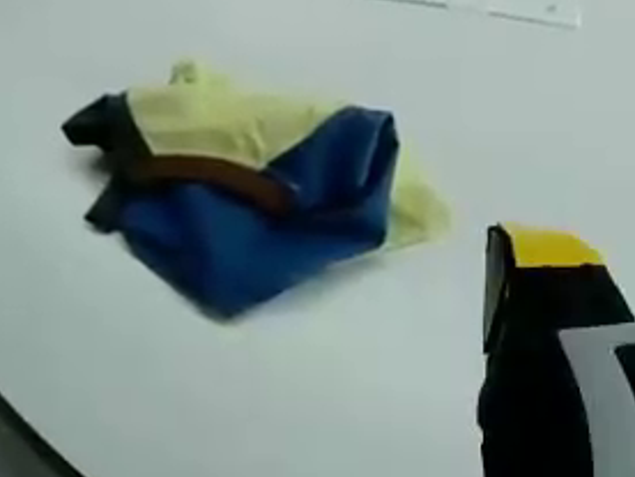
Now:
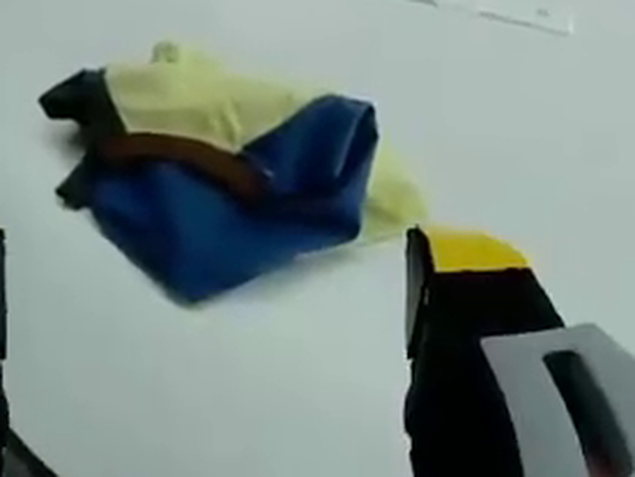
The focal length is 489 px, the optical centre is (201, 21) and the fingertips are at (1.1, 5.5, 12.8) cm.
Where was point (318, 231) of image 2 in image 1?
[346, 240]
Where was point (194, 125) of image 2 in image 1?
[218, 144]
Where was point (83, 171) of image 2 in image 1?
[111, 195]
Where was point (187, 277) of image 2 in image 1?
[221, 293]
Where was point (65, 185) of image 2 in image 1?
[93, 210]
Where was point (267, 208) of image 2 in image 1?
[295, 221]
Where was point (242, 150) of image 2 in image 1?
[267, 167]
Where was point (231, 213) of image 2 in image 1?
[260, 228]
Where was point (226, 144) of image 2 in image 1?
[251, 161]
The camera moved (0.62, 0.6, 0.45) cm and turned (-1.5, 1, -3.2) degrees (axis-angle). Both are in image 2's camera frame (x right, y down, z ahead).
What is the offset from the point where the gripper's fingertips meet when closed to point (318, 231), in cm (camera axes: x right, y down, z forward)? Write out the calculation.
Match in image 1: (346, 240)
Lens distortion: too large to triangulate
Depth by eye ≈ 27.4 cm
Right of the camera ≈ 7.2 cm
Down from the camera ≈ 12.9 cm
Offset = (right, down, depth) - fingertips = (7.2, 12.9, 27.4) - (1.1, 5.5, 12.8) = (6.1, 7.4, 14.6) cm
If I closed now, would that point be between the fingertips? no
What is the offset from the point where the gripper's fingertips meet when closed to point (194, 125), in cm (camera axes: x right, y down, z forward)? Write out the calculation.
Match in image 1: (218, 144)
Lens distortion: small
Corrected for the turn = (218, 144) rotated by (1.5, -1, 3.2) degrees = (203, 131)
Shift in x = 203 - 194 = 9 px, too small to triangulate
Depth by eye ≈ 33.6 cm
Right of the camera ≈ -0.5 cm
Down from the camera ≈ 7.3 cm
Offset = (right, down, depth) - fingertips = (-0.5, 7.3, 33.6) - (1.1, 5.5, 12.8) = (-1.6, 1.8, 20.8) cm
If I closed now, would that point be between the fingertips? no
